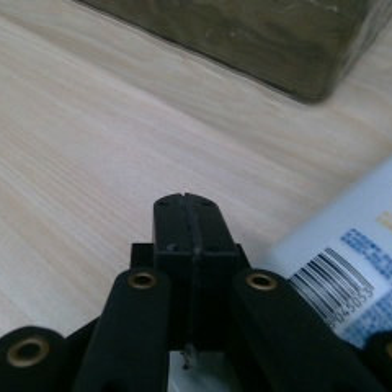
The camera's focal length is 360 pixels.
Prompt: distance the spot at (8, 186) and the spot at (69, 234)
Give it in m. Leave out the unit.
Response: 0.039

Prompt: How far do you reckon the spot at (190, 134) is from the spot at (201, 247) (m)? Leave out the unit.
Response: 0.089

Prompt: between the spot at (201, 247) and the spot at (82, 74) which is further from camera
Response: spot at (82, 74)

